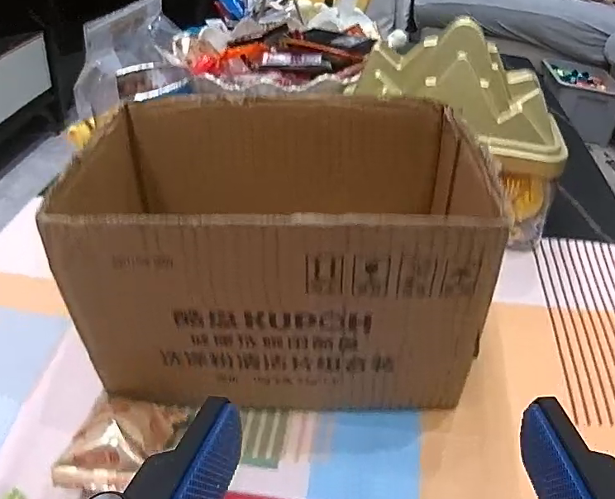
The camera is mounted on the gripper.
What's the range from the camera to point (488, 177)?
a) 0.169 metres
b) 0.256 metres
b)
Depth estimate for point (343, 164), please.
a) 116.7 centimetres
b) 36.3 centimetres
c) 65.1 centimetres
b)
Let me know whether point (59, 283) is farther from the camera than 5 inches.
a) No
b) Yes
b)
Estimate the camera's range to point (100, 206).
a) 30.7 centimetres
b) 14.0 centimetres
a)
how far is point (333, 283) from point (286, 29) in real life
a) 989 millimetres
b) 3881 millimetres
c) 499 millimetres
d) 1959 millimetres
c)
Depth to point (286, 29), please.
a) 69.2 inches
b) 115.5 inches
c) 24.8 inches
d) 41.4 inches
c)
